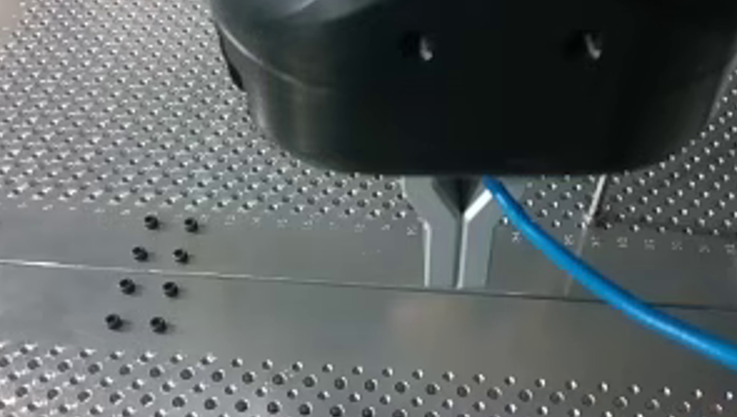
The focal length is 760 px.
distance from the point at <186, 263> to the point at <28, 61>?
A: 0.07 meters
B: 0.03 meters
C: 0.30 meters
D: 0.14 meters
C

How far from the camera would you say the point at <186, 265> is?
A: 0.36 meters
B: 0.56 meters
B

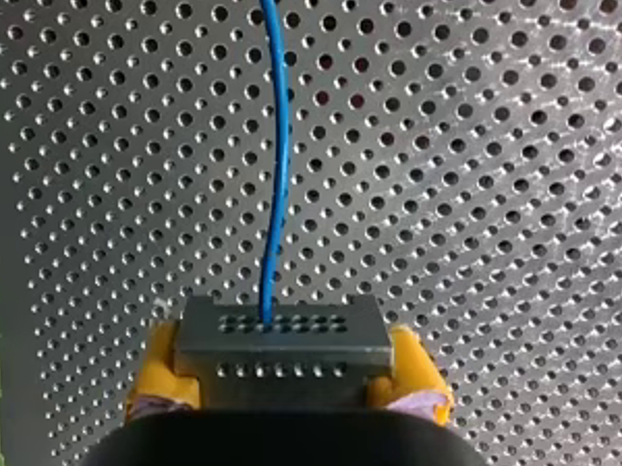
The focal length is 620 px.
distance from the point at <63, 452> to the point at <467, 295>?
A: 1.67 meters
B: 0.76 meters
C: 0.35 meters
C

How far from the camera would you say the point at <467, 295> is?
A: 0.68 meters
B: 0.41 meters
C: 0.15 meters
D: 0.25 meters
B

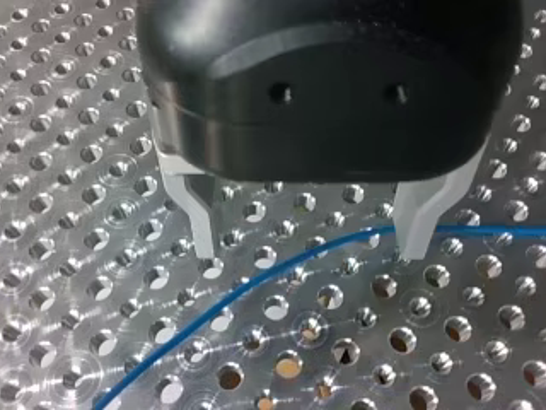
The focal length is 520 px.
distance from the point at <313, 392> to the point at <260, 363>? Round it.
0.02 meters

How far from the camera would you say the point at <260, 363> is?
A: 0.17 meters
B: 0.38 meters
A

